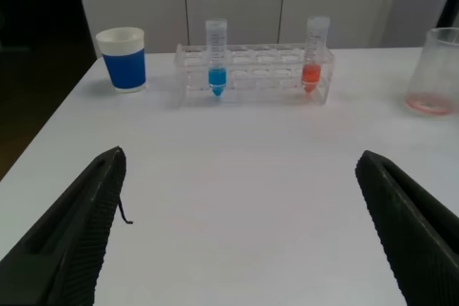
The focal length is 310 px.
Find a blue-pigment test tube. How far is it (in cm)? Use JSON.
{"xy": [216, 25], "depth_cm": 43.9}
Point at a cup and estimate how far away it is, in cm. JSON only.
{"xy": [117, 39], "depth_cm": 52.1}
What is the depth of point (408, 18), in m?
1.19
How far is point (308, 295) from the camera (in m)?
0.26
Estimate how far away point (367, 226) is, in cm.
30.5
